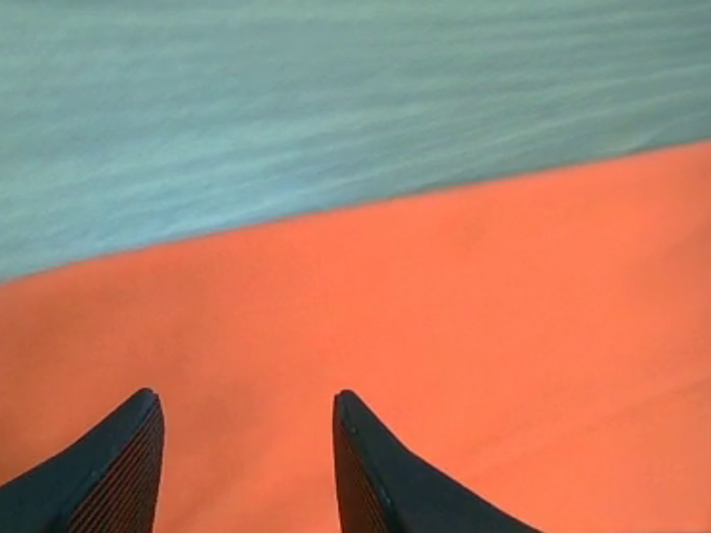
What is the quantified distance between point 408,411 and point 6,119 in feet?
0.517

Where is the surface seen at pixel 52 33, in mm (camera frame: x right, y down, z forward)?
(-89, -69, 215)

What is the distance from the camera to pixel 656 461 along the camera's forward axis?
328 mm

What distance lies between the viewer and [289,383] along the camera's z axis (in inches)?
9.23

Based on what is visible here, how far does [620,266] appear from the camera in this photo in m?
0.326

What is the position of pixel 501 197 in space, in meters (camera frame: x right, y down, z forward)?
(0.055, -0.026, 0.295)

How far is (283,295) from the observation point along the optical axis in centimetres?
23.7

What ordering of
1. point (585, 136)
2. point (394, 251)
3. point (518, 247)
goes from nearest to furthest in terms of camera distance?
point (394, 251) < point (518, 247) < point (585, 136)

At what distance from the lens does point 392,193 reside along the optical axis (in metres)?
0.274

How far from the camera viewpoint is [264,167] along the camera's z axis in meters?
0.248

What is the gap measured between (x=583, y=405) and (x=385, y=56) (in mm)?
156

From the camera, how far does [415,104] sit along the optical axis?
0.940 ft

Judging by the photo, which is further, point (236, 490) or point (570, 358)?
point (570, 358)

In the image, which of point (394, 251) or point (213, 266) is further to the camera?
point (394, 251)

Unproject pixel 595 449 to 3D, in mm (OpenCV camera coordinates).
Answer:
(96, 75, 309)

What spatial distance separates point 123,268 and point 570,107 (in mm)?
210

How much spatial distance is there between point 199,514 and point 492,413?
11.8cm

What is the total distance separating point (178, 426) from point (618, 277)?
20.0 cm

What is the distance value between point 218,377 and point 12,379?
0.060 m

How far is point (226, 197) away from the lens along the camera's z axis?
0.782 feet

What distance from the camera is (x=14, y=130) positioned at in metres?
0.205

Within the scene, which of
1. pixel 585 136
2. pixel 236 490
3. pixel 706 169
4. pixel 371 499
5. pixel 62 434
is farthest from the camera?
pixel 706 169

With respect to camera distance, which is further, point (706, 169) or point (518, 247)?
point (706, 169)
